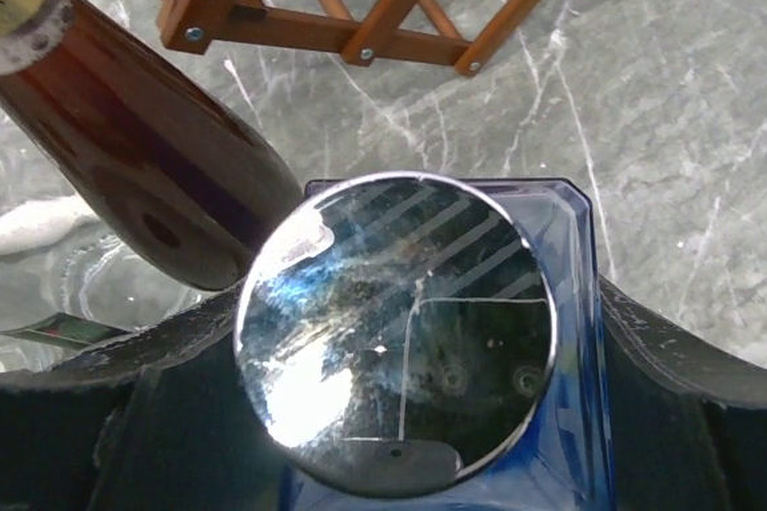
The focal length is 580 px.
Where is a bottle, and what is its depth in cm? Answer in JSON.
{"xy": [168, 164], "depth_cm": 19.6}
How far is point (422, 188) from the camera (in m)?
0.098
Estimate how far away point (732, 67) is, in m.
0.440
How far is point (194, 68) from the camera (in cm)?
44.4
